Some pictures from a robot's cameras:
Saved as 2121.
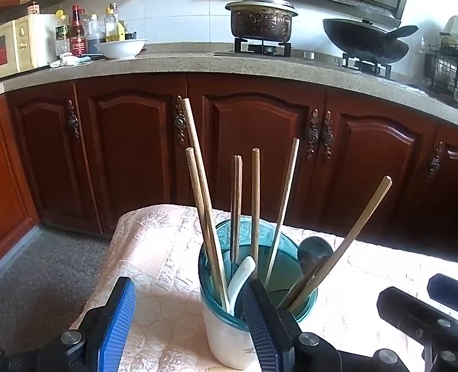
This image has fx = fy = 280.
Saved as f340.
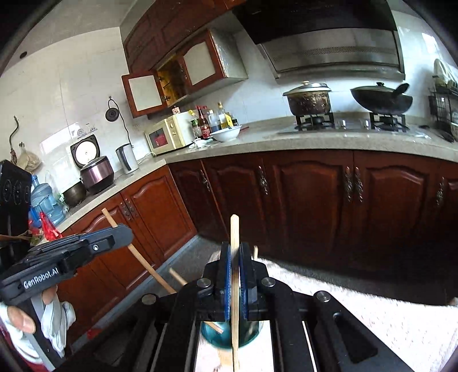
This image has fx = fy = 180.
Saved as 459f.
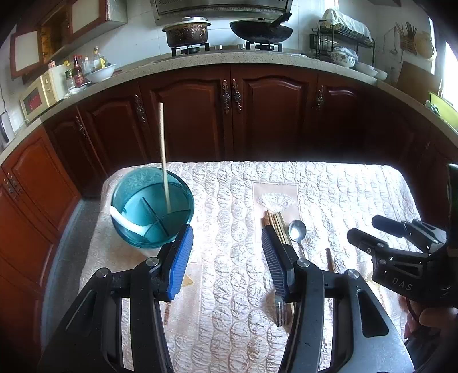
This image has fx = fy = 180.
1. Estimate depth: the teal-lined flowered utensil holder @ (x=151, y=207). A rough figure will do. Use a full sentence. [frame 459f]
The teal-lined flowered utensil holder @ (x=151, y=207) has a depth from the camera of 275 mm.
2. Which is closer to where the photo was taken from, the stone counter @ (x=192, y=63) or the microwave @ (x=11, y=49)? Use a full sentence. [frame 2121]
For the stone counter @ (x=192, y=63) versus the microwave @ (x=11, y=49), closer to the camera is the stone counter.
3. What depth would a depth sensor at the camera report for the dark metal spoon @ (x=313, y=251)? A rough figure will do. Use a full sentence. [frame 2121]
The dark metal spoon @ (x=313, y=251) lies at roughly 258 mm from the camera.
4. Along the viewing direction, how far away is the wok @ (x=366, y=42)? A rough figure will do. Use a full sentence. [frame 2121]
The picture puts the wok @ (x=366, y=42) at a depth of 780 mm.
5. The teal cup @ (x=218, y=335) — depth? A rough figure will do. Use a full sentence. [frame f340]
The estimated depth of the teal cup @ (x=218, y=335) from the camera is 272 mm.
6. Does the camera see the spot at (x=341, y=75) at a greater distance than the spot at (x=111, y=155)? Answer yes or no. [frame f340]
No.
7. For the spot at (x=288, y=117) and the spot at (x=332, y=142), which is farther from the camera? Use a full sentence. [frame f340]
Of the spot at (x=288, y=117) and the spot at (x=332, y=142), the camera is farther from the spot at (x=288, y=117).
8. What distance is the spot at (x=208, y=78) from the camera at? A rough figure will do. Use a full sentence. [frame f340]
Along the camera's viewing axis, the spot at (x=208, y=78) is 975 mm out.
